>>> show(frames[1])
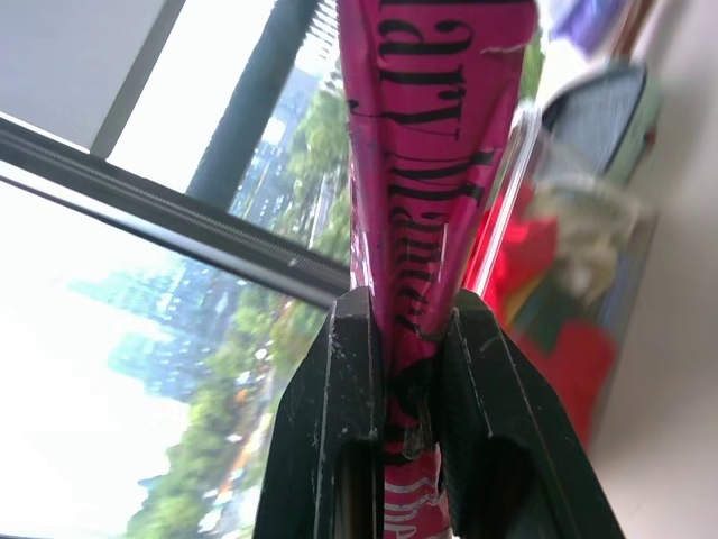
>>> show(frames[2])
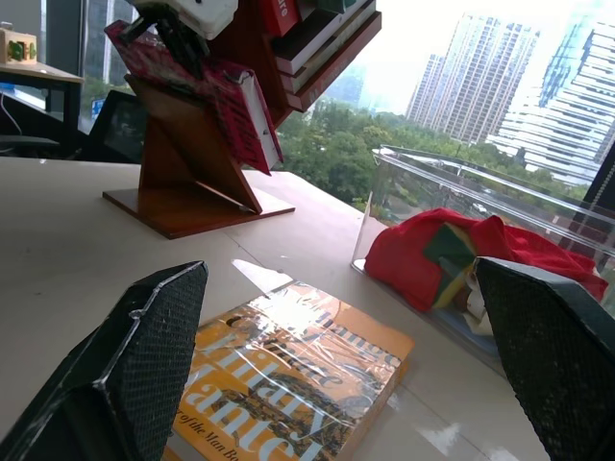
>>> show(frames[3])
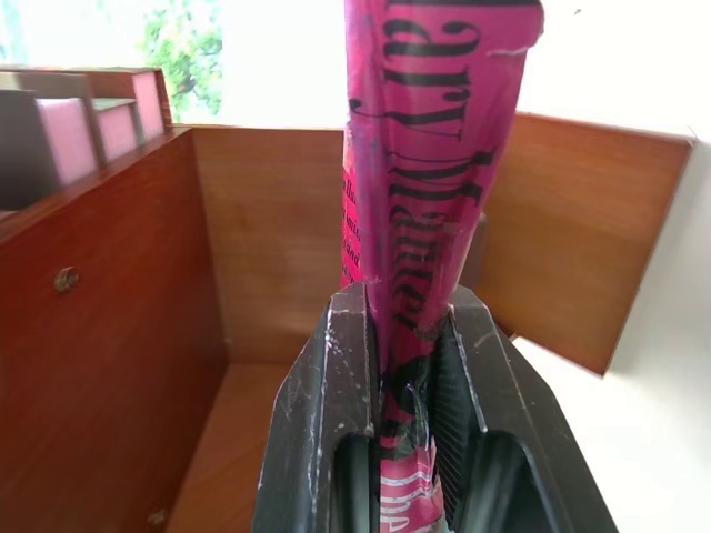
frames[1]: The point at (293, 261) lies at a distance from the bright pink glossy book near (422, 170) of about 70 cm.
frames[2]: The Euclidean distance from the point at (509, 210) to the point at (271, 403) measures 27 cm.
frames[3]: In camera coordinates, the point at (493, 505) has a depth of 6 cm.
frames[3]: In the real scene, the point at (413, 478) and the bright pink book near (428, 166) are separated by 6 cm, point to point.
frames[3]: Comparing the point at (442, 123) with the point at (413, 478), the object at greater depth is the point at (413, 478).
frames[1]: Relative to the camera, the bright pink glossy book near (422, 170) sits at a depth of 6 cm.
